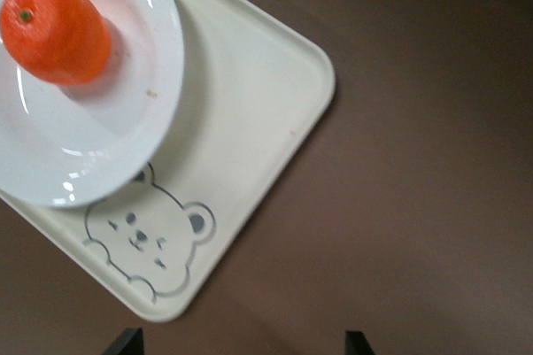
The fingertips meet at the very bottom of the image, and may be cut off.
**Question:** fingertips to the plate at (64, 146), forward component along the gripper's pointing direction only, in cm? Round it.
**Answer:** 16 centimetres

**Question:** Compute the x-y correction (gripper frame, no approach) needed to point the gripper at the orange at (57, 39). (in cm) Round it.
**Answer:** 15 centimetres left, 18 centimetres up

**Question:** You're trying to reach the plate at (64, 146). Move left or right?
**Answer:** left

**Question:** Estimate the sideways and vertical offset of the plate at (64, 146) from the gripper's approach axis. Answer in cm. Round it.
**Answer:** 17 centimetres left, 10 centimetres up

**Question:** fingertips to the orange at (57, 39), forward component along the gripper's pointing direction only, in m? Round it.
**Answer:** 0.11 metres

